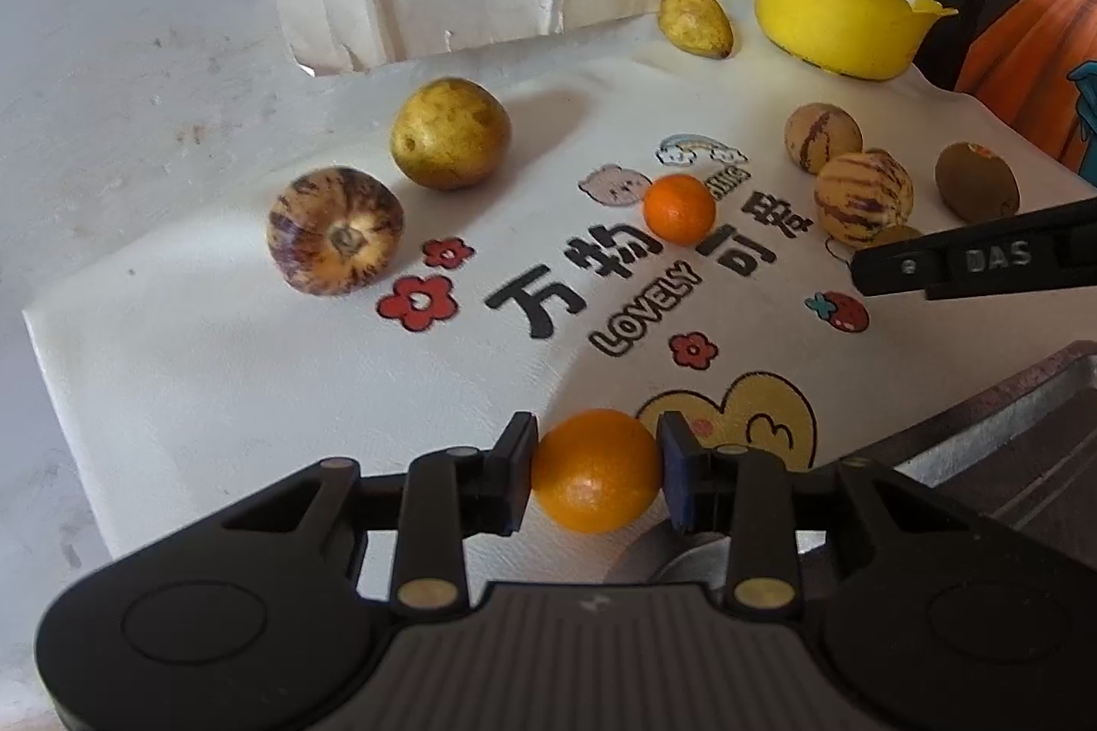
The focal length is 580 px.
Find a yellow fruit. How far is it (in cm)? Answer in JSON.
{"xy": [451, 130], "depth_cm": 23.9}
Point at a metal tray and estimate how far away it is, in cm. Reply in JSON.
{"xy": [1047, 452], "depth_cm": 18.7}
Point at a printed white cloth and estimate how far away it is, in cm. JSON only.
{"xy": [197, 382], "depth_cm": 17.0}
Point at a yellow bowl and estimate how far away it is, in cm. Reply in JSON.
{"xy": [867, 33], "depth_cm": 43.4}
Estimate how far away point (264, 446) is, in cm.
15.9
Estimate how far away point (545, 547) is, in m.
0.15
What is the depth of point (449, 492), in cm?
8.5
